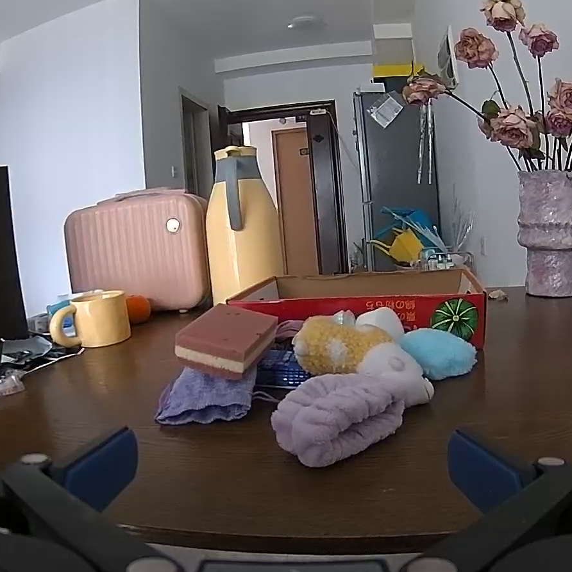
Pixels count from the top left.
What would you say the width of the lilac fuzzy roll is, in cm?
6.6 cm.

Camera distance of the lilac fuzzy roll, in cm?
31.8 cm.

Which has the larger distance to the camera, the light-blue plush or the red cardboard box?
The red cardboard box.

